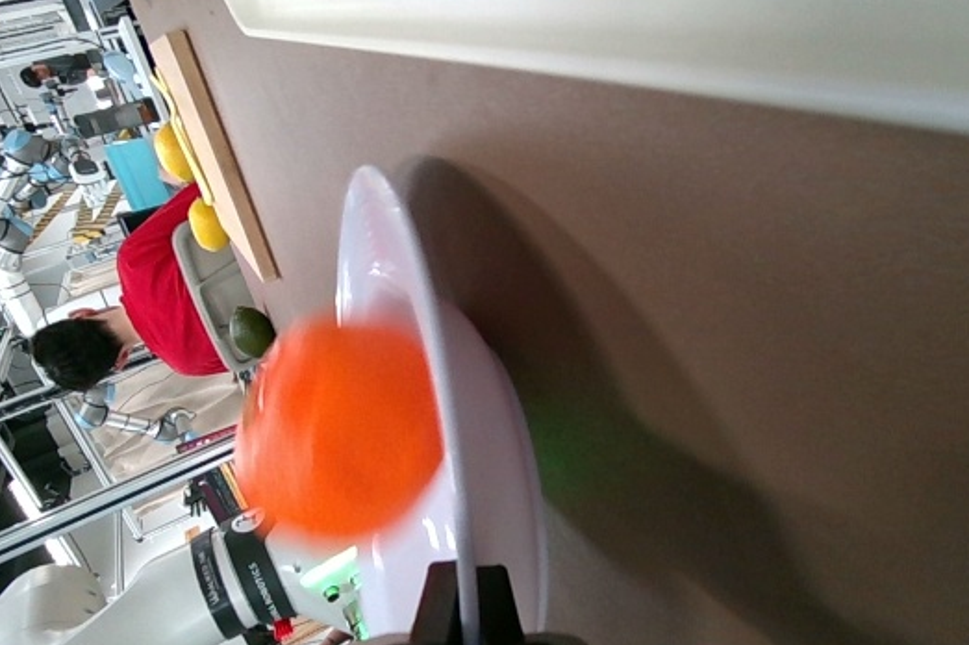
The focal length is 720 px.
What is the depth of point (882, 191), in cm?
8.4
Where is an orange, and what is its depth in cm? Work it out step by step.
Location: (339, 451)
Edge pixels: (325, 536), (358, 324)
Size in pixels = sqrt((358 - 325)^2 + (536 - 324)^2) = 215 px
Real size: about 5.9 cm
Depth = focal length * real size / size in pixels = 720 * 5.9 / 215 = 19.8 cm
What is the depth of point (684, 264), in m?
0.12
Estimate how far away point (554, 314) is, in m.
0.18
